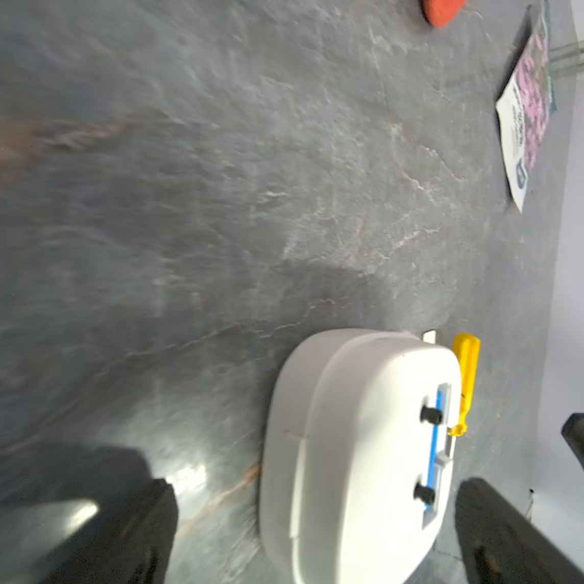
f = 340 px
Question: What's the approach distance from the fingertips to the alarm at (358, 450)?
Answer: 1.2 cm

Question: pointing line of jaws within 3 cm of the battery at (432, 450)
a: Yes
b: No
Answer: b

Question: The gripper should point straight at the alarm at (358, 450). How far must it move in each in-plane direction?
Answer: 1.4 cm right, 0.3 cm up

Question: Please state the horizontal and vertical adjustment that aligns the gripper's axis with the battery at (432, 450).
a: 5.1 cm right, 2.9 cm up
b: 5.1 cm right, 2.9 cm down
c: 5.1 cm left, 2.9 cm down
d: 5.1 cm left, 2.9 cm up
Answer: b

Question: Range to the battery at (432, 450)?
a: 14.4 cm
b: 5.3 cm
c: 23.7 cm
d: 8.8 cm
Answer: a

